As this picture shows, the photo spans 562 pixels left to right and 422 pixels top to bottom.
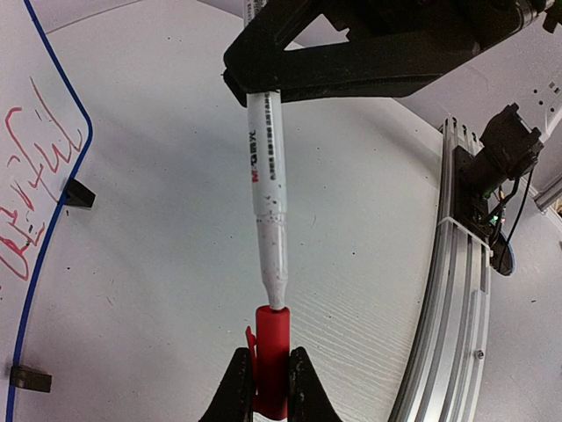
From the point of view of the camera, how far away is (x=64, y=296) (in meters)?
0.186

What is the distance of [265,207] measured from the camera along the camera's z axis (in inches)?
3.24

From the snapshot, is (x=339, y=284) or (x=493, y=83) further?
(x=493, y=83)

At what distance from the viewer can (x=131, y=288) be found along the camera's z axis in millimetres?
209

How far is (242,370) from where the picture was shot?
0.245 feet

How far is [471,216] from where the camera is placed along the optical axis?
1.186ft

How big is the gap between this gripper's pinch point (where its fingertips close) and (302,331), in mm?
148

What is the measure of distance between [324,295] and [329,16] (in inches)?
8.58

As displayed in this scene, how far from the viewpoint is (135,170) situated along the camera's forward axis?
27.0 cm

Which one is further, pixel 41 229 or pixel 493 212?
pixel 493 212

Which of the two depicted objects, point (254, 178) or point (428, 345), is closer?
point (254, 178)

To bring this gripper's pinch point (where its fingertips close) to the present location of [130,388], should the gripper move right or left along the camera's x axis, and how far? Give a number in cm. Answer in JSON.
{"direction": "left", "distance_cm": 10.1}

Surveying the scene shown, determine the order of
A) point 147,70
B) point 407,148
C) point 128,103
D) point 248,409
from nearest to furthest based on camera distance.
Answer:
point 248,409 < point 128,103 < point 147,70 < point 407,148

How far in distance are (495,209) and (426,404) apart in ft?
1.043

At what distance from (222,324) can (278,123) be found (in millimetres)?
179

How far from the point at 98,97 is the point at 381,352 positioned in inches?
16.57

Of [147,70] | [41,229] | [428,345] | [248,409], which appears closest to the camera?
[248,409]

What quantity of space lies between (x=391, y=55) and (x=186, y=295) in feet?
0.691

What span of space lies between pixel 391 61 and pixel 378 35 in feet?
0.108

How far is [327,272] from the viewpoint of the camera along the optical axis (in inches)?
10.61

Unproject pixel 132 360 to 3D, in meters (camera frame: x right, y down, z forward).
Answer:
(-0.101, 0.111, 0.179)

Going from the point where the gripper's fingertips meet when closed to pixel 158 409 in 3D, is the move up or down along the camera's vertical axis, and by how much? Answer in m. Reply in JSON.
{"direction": "down", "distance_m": 0.090}

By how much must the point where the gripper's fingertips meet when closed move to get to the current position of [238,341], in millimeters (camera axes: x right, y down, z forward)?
(-27, 51, 117)

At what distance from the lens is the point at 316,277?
10.36 inches

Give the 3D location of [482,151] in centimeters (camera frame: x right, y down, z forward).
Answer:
(31.6, -8.1, 37.1)

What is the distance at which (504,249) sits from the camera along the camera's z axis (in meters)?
0.362

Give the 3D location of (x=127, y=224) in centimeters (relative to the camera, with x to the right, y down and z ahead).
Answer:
(-12.6, 1.6, 23.7)
